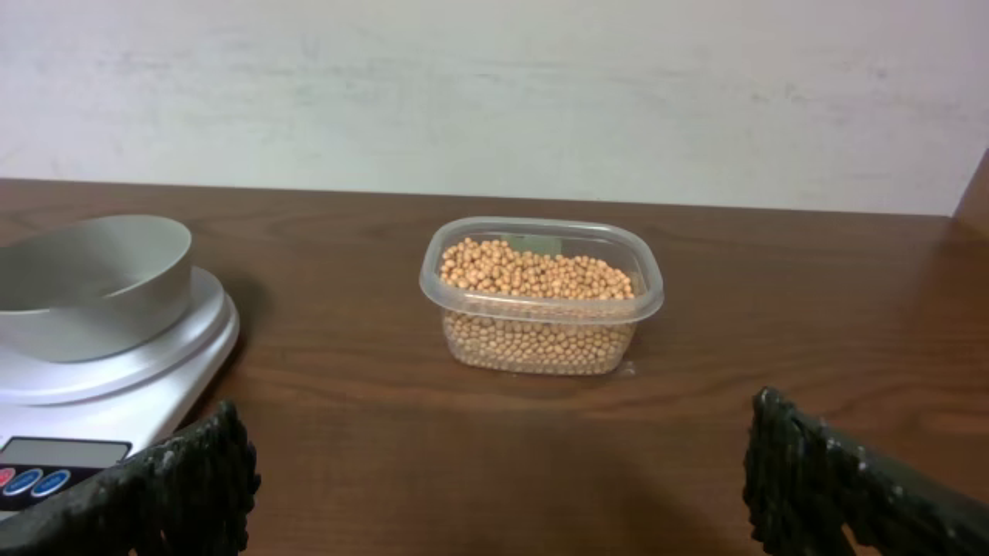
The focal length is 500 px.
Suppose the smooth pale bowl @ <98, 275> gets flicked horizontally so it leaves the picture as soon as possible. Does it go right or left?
Left
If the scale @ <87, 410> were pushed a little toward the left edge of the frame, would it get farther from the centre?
Yes
